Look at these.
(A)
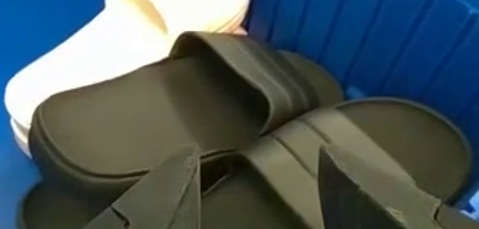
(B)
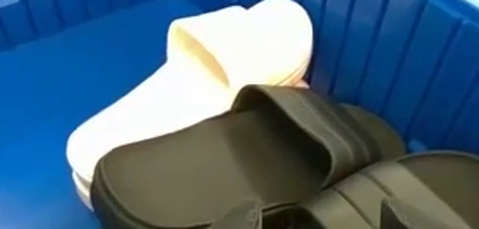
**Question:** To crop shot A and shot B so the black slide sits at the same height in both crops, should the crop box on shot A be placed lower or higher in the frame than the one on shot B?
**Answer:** Higher

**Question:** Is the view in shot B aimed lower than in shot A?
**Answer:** No

